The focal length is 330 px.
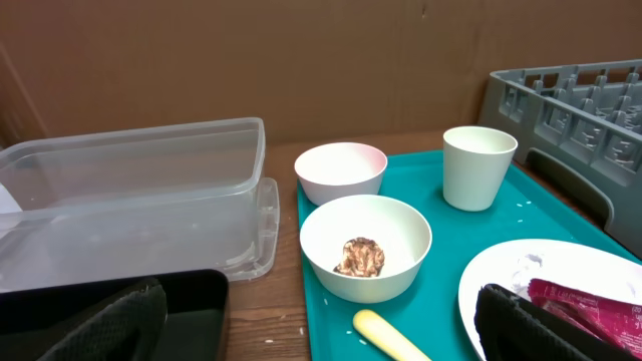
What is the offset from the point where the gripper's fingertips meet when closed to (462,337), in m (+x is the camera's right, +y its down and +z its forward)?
(0.111, 0.088, 0.156)

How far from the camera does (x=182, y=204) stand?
10.96 inches

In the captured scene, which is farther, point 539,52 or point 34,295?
point 539,52

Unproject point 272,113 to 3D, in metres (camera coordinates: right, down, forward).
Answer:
(-0.091, -0.124, 0.598)

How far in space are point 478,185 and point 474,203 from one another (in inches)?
1.08

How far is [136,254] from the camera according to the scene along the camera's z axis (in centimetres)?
32.1

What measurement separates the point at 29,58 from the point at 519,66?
2.762 feet

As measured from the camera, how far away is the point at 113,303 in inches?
2.92

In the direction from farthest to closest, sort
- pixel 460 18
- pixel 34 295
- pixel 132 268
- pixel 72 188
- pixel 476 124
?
pixel 476 124
pixel 460 18
pixel 72 188
pixel 132 268
pixel 34 295

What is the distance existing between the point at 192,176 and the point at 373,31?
36.9 centimetres

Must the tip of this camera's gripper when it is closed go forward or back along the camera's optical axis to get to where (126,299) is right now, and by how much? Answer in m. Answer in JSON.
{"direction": "back", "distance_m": 0.018}

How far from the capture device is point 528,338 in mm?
73

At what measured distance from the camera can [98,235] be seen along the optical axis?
298 millimetres

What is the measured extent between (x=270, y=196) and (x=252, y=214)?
0.14m

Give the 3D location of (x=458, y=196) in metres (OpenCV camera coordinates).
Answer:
(0.161, 0.017, 0.383)

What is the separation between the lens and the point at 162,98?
1.886 ft

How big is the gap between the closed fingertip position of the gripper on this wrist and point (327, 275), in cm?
17.2

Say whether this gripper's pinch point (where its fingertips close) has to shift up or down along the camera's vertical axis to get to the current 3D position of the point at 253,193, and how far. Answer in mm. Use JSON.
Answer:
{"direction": "up", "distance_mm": 24}

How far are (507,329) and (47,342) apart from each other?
9.9cm

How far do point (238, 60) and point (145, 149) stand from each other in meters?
0.22

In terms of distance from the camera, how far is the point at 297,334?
26.8 cm

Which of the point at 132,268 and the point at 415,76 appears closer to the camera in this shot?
the point at 132,268

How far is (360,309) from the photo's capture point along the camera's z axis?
0.28 meters

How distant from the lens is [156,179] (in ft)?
1.50

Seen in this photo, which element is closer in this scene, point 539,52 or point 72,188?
point 72,188

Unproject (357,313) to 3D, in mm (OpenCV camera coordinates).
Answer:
(29, 109, 269)

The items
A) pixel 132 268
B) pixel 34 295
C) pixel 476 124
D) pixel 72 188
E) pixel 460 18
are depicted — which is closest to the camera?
pixel 34 295
